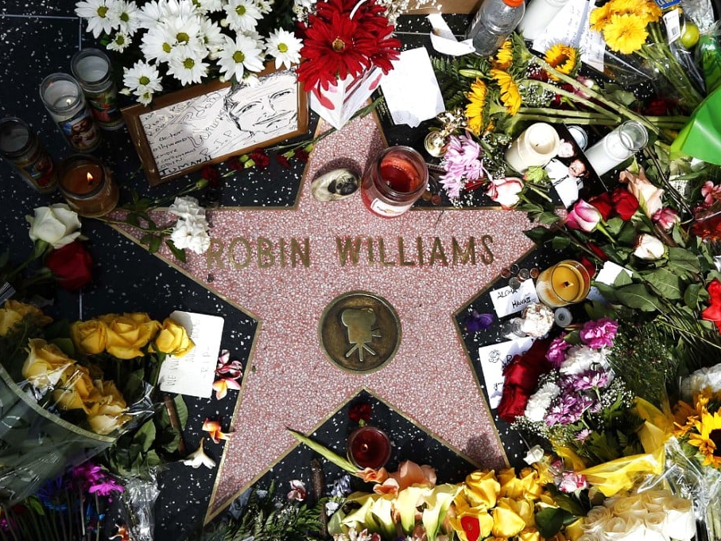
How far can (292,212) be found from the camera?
3.96 feet

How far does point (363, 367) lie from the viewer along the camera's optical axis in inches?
46.6

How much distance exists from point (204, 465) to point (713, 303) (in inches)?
38.9

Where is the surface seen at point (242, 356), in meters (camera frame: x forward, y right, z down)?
(1.15, -0.22, 0.16)

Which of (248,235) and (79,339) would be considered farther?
(248,235)

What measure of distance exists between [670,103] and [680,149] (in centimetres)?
17

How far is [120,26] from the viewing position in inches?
38.8

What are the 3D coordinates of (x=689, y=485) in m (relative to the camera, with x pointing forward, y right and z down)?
(1.07, 0.58, 0.38)

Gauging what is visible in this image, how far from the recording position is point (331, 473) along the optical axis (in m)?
1.15

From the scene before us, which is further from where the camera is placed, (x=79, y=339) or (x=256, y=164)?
(x=256, y=164)

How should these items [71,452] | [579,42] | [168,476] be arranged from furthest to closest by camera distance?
[579,42]
[168,476]
[71,452]

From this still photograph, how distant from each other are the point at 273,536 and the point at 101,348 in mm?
447

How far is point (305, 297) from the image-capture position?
3.89 ft

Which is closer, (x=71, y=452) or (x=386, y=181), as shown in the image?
(x=71, y=452)

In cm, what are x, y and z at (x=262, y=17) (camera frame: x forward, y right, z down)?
(96, -15, -40)

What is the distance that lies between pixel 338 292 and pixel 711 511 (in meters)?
0.77

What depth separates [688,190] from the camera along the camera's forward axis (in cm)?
128

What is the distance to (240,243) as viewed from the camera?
118 centimetres

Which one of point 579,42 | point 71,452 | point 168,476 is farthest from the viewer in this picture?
point 579,42

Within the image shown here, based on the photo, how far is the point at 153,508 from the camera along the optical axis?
3.56ft

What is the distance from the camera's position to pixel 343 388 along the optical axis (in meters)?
1.17

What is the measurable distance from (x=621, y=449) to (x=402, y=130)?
739 mm

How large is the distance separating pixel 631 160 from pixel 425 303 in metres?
0.54
